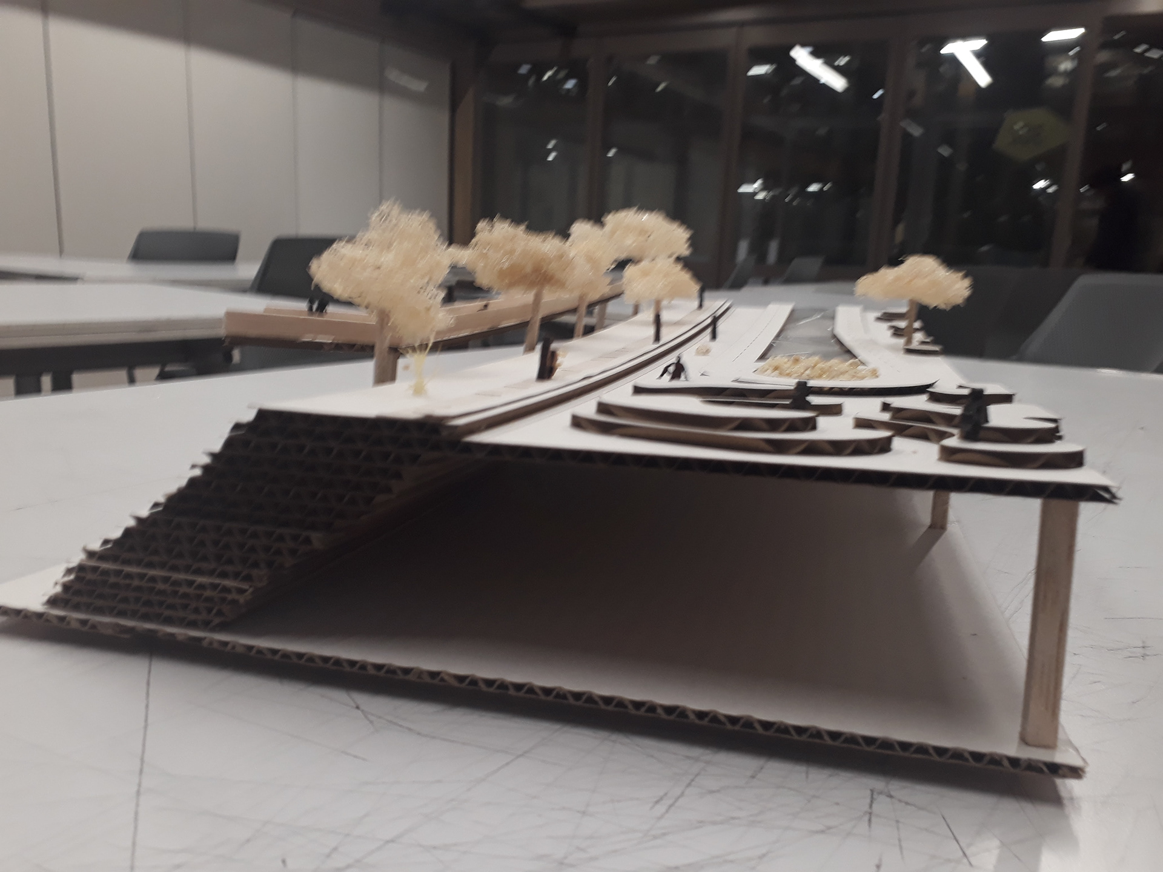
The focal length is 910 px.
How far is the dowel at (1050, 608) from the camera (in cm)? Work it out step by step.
Opposite edges: (1059, 499), (1037, 746)
Actual span: about 5.1 cm
Apparent span = sqrt((1059 - 1037)^2 + (746 - 499)^2) = 248 px
Distance from the camera = focal length * actual span / apparent span = 910 * 5.1 / 248 = 18.7 cm
